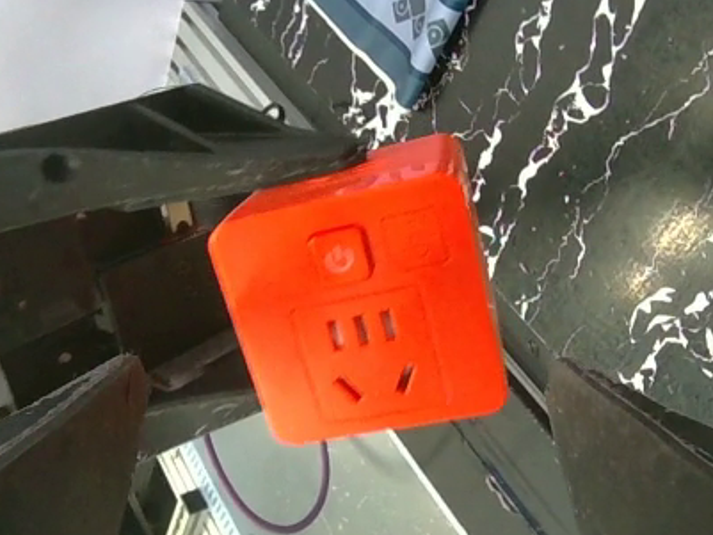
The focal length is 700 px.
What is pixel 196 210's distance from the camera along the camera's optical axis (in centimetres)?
25.3

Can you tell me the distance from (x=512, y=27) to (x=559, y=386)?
0.327 metres

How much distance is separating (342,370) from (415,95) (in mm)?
340

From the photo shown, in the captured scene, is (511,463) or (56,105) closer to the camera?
(511,463)

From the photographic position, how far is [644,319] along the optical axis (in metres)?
0.379

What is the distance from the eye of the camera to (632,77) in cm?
36.4

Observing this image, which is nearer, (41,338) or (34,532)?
(34,532)

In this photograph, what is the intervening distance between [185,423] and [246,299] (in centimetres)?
7.2

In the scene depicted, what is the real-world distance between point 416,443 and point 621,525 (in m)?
0.439

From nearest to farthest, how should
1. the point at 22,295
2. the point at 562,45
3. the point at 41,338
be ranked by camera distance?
the point at 22,295 → the point at 41,338 → the point at 562,45

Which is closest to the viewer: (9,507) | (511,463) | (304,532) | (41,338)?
(9,507)

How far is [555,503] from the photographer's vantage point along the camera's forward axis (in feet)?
1.452

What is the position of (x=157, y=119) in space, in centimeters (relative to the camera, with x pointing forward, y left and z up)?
(21.0, 6.0, 4.4)

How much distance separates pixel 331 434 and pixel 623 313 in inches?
10.49

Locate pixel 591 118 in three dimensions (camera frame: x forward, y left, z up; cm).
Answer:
(38.5, -13.0, 8.3)

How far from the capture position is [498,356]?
160mm

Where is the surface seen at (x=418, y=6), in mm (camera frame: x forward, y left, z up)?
(466, -42, 175)

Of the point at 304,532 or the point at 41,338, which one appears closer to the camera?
the point at 41,338

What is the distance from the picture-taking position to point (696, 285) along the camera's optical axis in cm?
35.4

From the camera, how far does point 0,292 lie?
200 millimetres

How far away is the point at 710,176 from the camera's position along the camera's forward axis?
340 mm

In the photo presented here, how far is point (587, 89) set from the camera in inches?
15.14
